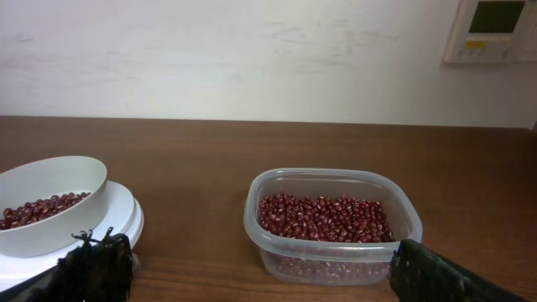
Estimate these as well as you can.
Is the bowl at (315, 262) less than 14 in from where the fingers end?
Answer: Yes.
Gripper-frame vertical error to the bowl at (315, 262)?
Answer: 4.6 in down.
